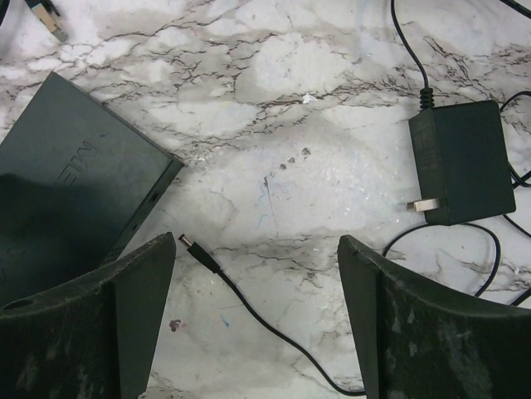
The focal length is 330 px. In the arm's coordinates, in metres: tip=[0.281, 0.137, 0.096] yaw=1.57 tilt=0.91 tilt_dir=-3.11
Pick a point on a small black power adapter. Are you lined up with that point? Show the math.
Small black power adapter: at (461, 161)
Spot straight below the gripper: (265, 234)
Offset right in the picture: about 0.122 m
Offset up in the picture: about 0.043 m
Picture right, in the arm's axes = (cos(yaw), sin(yaw)) = (cos(1.57), sin(1.57)) = (0.001, 1.000)
Picture up, in the arm's axes = (-sin(yaw), cos(yaw)) = (-1.000, 0.001)
Move = offset right * picture right + offset up * picture up = 0.122 * (0.001, 1.000) + 0.043 * (-1.000, 0.001) = (-0.043, 0.122) m
Goal = tip + move = (0.281, 0.137) + (-0.043, 0.122) = (0.238, 0.259) m
Distance to move = sqrt((-0.043)^2 + 0.122^2) = 0.129 m
Lined up (within 0.02 m)? 0.129 >= 0.02, so no
